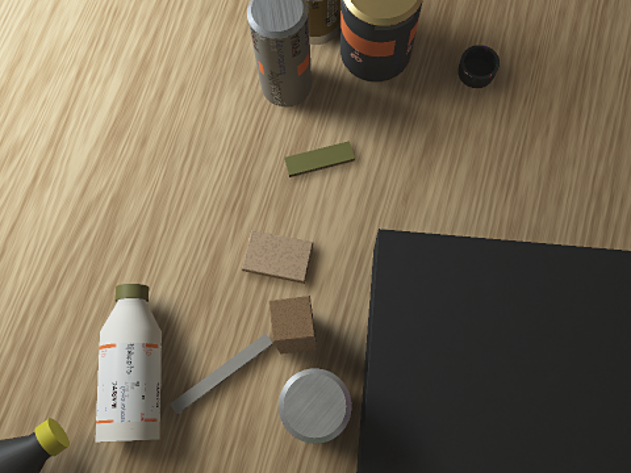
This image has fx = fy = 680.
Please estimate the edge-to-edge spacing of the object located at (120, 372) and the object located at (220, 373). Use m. 0.010 meters
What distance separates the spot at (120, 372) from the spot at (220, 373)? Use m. 0.091 meters
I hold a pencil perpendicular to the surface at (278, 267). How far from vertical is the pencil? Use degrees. 1 deg
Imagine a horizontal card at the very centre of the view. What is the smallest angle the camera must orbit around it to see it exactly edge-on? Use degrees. 74 deg
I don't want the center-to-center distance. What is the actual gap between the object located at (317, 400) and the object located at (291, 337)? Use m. 0.029 meters
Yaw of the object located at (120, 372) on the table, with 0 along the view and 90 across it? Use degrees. 1 deg
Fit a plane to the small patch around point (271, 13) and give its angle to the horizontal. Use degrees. 0 deg
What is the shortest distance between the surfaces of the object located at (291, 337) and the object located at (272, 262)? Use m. 0.030 meters
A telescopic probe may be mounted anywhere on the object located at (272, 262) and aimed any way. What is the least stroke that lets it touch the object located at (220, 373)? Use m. 0.055 meters
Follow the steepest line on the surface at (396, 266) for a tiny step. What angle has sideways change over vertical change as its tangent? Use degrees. 90 deg
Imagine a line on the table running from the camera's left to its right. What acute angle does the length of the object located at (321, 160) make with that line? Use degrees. 15 deg
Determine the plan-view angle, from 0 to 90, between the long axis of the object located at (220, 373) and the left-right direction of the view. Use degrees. 37 deg
